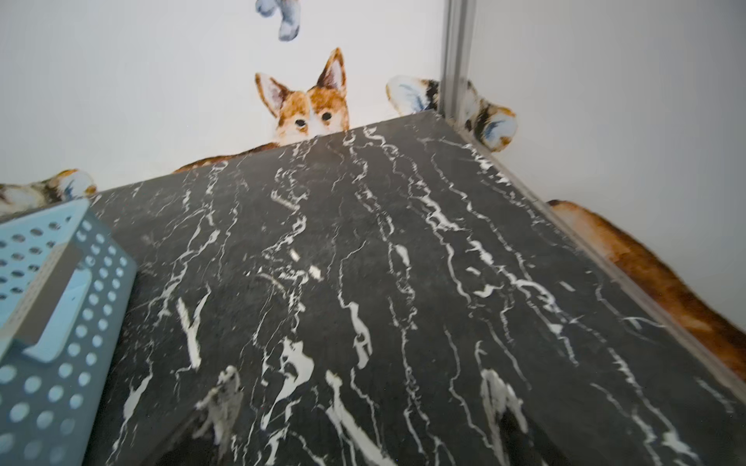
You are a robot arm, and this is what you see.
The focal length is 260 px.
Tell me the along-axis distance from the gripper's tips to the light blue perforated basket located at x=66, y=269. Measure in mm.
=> 95 millimetres
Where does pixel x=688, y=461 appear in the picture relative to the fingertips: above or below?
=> below
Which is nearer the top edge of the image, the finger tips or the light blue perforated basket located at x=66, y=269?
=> the light blue perforated basket located at x=66, y=269
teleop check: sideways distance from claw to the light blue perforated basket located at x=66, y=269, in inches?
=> left 9 inches
